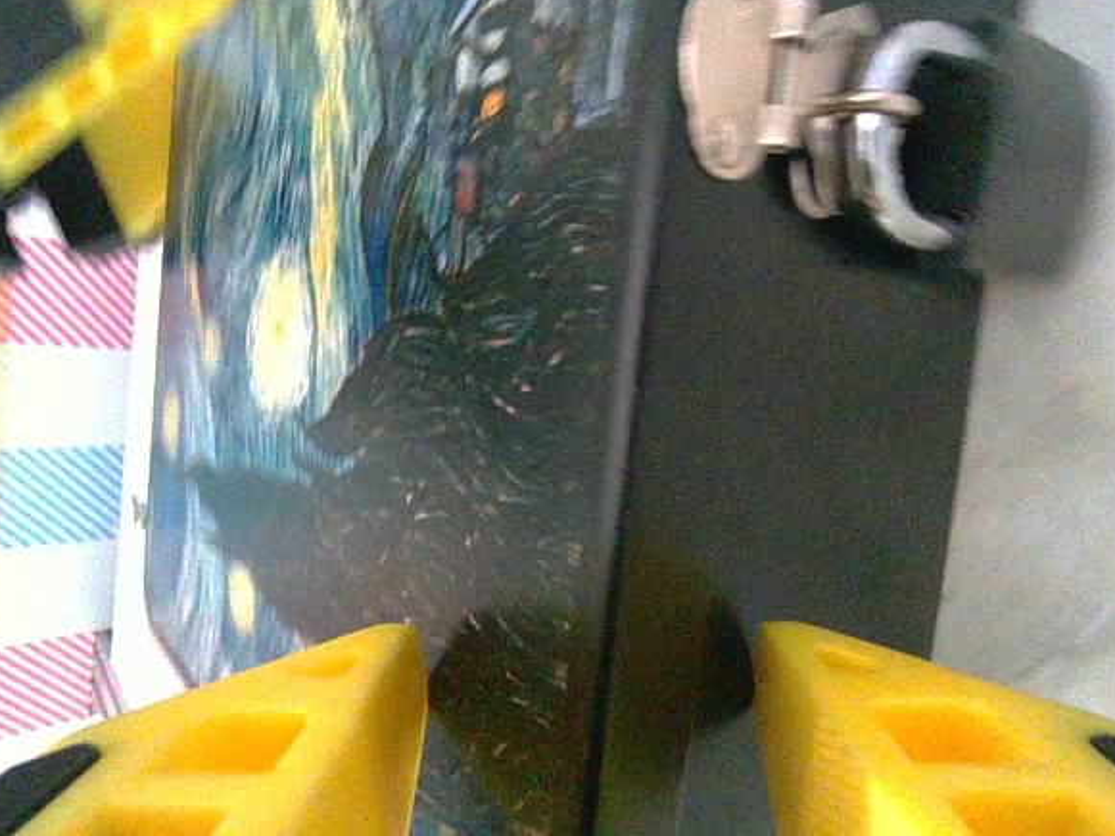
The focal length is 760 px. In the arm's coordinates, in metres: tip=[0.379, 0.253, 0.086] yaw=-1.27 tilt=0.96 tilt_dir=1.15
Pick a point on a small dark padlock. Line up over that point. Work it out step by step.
Small dark padlock: pixel (1023, 154)
Going straight down, the gripper lands at: (586, 662)
Error right in the image: about 0.041 m
Error up in the image: about 0.064 m
Image right, in the arm's axes = (cos(yaw), sin(yaw)) = (cos(-1.27), sin(-1.27)) = (0.296, -0.955)
Image up, in the arm's axes = (-sin(yaw), cos(yaw)) = (0.955, 0.296)
Move = error right * image right + error up * image up = 0.041 * (0.296, -0.955) + 0.064 * (0.955, 0.296) = (0.073, -0.020) m
Target = tip + move = (0.379, 0.253) + (0.073, -0.020) = (0.452, 0.233) m
Length of the move = sqrt(0.073^2 + (-0.020)^2) = 0.076 m
Lined up to begin with (within 0.02 m)? 0.076 >= 0.02, so no
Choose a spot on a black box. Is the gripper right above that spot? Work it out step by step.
Black box: pixel (795, 415)
Going straight down, the gripper lands at: (586, 662)
Error right in the image: about 0.022 m
Error up in the image: about 0.030 m
Image right, in the arm's axes = (cos(yaw), sin(yaw)) = (cos(-1.27), sin(-1.27)) = (0.296, -0.955)
Image up, in the arm's axes = (-sin(yaw), cos(yaw)) = (0.955, 0.296)
Move = error right * image right + error up * image up = 0.022 * (0.296, -0.955) + 0.030 * (0.955, 0.296) = (0.035, -0.012) m
Target = tip + move = (0.379, 0.253) + (0.035, -0.012) = (0.414, 0.241) m
Length of the move = sqrt(0.035^2 + (-0.012)^2) = 0.037 m
Lined up (within 0.02 m)? 0.037 >= 0.02, so no
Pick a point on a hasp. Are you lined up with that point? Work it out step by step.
Hasp: pixel (737, 50)
Going straight down, the gripper lands at: (586, 662)
Error right in the image: about 0.028 m
Error up in the image: about 0.064 m
Image right, in the arm's axes = (cos(yaw), sin(yaw)) = (cos(-1.27), sin(-1.27)) = (0.296, -0.955)
Image up, in the arm's axes = (-sin(yaw), cos(yaw)) = (0.955, 0.296)
Move = error right * image right + error up * image up = 0.028 * (0.296, -0.955) + 0.064 * (0.955, 0.296) = (0.069, -0.008) m
Target = tip + move = (0.379, 0.253) + (0.069, -0.008) = (0.448, 0.245) m
Length of the move = sqrt(0.069^2 + (-0.008)^2) = 0.069 m
Lined up (within 0.02 m)? 0.069 >= 0.02, so no
